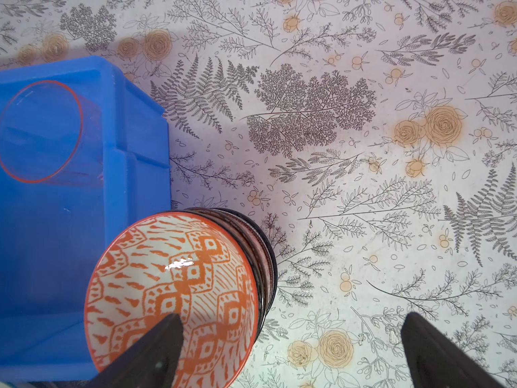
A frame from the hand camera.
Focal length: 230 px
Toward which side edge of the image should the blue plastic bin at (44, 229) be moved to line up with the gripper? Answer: right
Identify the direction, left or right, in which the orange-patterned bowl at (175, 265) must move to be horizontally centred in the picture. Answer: right
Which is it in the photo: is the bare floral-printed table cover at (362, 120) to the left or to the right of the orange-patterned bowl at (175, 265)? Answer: right
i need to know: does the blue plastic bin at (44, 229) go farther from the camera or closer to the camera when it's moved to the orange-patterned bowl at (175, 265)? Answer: closer
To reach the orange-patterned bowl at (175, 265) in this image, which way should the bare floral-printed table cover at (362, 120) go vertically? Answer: down
